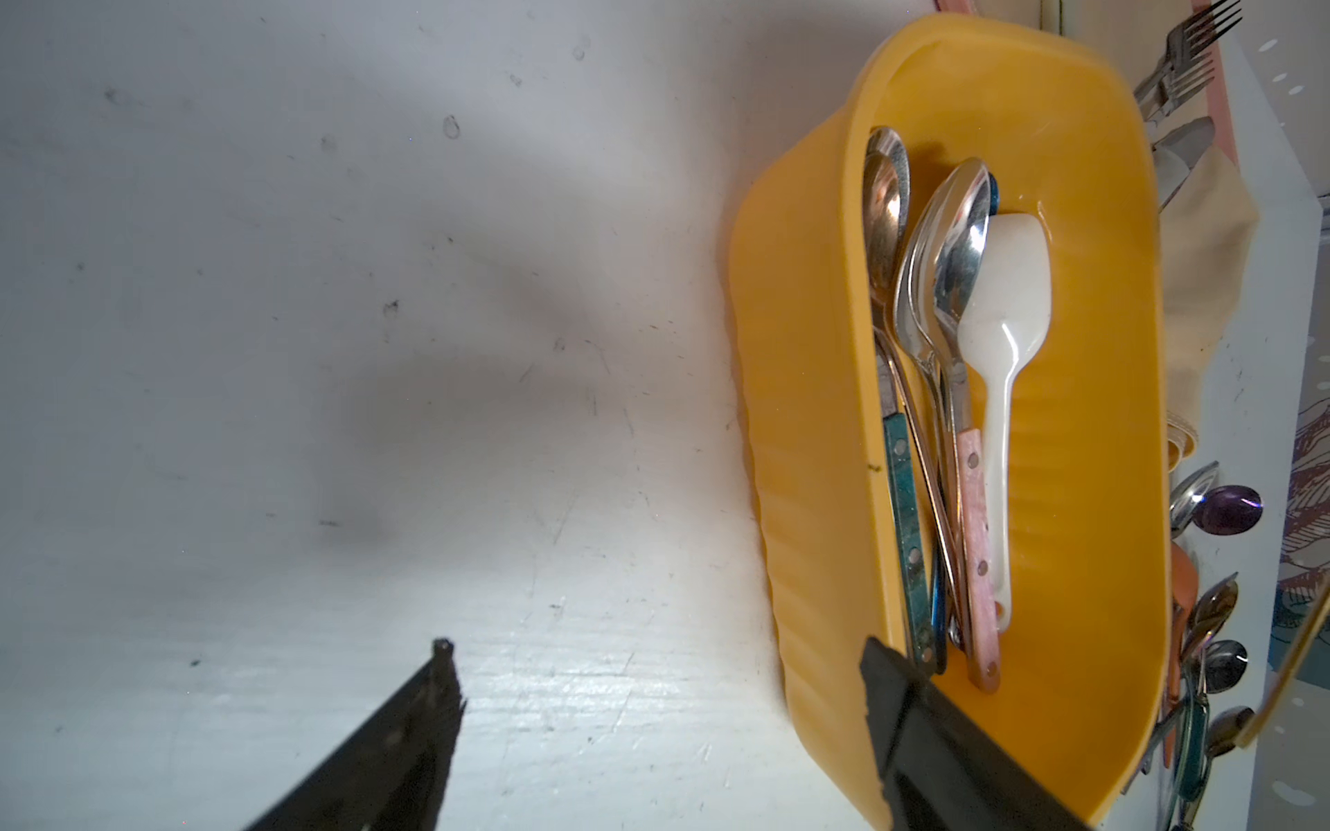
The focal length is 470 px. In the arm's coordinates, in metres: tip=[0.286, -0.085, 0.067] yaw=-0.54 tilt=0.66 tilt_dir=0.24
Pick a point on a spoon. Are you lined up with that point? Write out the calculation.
Spoon: at (1008, 313)
Where the gripper would land, going straight down: (572, 575)
Gap right in the picture: about 0.179 m
Gap up in the picture: about 0.084 m
Picture right, in the arm's axes = (cos(yaw), sin(yaw)) = (cos(-0.54), sin(-0.54)) = (0.858, -0.514)
Picture up, in the arm's axes = (-sin(yaw), cos(yaw)) = (0.514, 0.858)
Move = gap right * picture right + gap up * picture up = 0.179 * (0.858, -0.514) + 0.084 * (0.514, 0.858) = (0.197, -0.020) m
Goal = tip + move = (0.286, -0.085) + (0.197, -0.020) = (0.483, -0.105) m
Distance to move = sqrt(0.197^2 + (-0.020)^2) = 0.198 m
Lined up (within 0.02 m)? 0.198 >= 0.02, so no
